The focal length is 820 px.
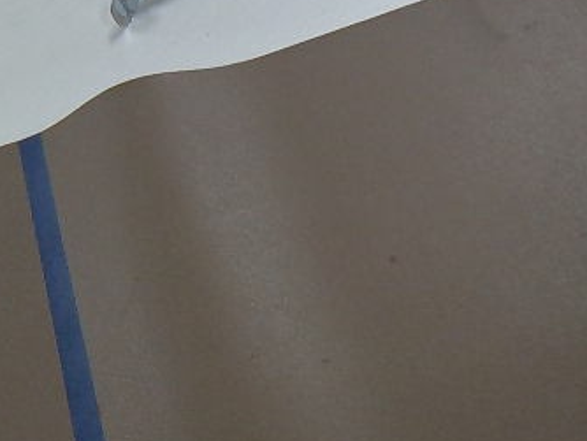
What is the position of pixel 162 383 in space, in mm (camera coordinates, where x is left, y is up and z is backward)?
(46, -57, -291)

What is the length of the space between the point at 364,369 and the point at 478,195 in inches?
3.21

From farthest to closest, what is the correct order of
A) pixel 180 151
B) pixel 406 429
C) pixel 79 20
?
pixel 79 20 → pixel 180 151 → pixel 406 429

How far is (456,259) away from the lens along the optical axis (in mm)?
296

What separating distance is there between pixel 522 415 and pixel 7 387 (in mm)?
181

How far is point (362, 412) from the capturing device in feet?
0.895

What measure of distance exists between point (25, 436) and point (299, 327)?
0.101 meters

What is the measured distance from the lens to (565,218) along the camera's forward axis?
296mm

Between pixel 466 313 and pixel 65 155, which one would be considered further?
pixel 65 155

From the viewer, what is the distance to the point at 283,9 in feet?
1.710

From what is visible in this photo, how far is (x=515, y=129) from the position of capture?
0.320m

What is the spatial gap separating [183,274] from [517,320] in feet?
0.409

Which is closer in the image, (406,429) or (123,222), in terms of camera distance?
(406,429)

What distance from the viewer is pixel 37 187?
1.134 ft

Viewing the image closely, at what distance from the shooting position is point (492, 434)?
26.1cm

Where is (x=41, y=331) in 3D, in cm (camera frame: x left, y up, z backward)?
(9.2, -4.1, -31.1)

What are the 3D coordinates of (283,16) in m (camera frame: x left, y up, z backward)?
(0.005, 0.127, -0.519)

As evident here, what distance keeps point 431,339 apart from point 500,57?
13.1cm

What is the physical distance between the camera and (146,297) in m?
0.310

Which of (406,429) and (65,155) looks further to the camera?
(65,155)

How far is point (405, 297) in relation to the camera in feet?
0.956

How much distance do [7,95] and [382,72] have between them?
273 millimetres

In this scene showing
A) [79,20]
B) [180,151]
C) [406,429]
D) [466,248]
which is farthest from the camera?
[79,20]
